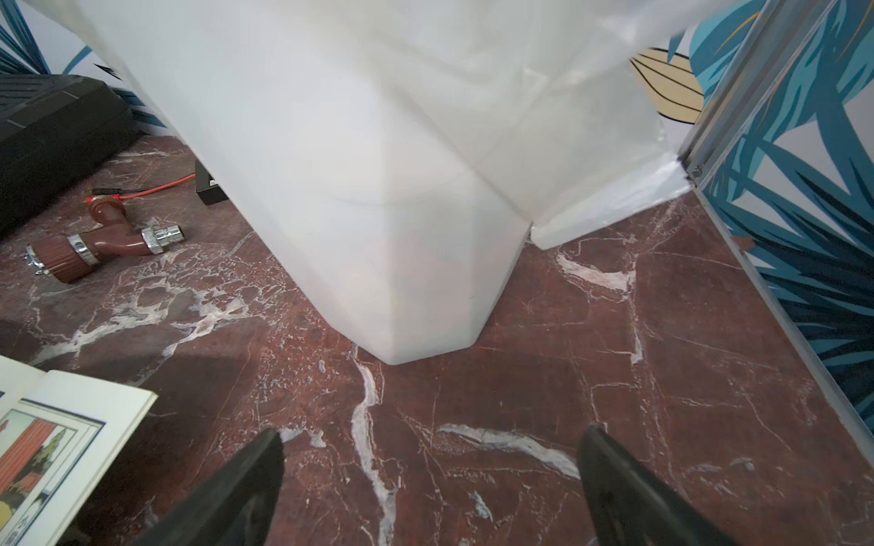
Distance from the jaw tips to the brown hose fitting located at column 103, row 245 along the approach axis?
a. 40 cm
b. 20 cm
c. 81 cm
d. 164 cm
b
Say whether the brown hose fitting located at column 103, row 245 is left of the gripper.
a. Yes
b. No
a
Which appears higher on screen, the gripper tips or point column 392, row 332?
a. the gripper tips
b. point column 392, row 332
b
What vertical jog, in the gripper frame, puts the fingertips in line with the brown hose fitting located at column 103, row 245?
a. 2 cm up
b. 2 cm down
b
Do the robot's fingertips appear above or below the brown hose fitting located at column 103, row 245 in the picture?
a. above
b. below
b
